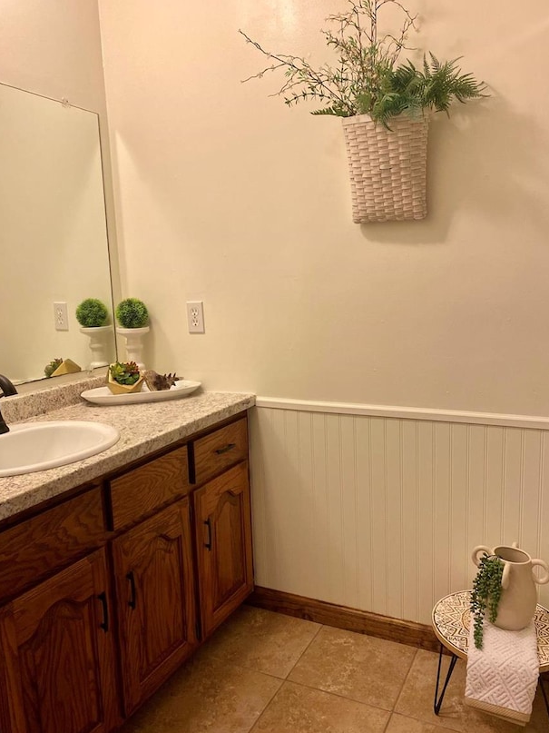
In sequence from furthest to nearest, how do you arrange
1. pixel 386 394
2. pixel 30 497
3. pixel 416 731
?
pixel 386 394 → pixel 416 731 → pixel 30 497

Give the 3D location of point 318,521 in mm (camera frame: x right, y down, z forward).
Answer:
(157, 547, 2050)

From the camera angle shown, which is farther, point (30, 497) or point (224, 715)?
point (224, 715)

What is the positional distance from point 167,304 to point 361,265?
2.56ft

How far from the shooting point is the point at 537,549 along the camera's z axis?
172 cm

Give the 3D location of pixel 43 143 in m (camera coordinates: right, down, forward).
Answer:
(-0.77, -0.75, 1.97)

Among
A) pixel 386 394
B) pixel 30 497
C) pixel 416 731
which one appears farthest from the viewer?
pixel 386 394

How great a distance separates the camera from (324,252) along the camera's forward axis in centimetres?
190

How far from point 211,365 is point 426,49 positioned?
48.2 inches

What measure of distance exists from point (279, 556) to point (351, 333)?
0.87 metres

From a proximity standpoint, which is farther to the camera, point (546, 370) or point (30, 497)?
point (546, 370)

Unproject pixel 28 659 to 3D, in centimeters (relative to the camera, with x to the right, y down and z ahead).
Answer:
(-53, 63, 125)

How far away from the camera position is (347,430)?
1960mm

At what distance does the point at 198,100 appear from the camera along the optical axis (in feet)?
6.70

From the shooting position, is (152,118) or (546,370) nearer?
(546,370)

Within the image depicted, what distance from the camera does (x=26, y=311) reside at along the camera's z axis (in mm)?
1916

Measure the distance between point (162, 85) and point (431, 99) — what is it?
3.33 ft

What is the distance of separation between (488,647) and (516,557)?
276 mm

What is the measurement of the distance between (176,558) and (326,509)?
56cm

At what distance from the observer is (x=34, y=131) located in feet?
6.35

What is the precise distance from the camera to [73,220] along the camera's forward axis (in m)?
2.09

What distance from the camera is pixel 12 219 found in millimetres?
1868

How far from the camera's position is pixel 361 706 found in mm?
1692
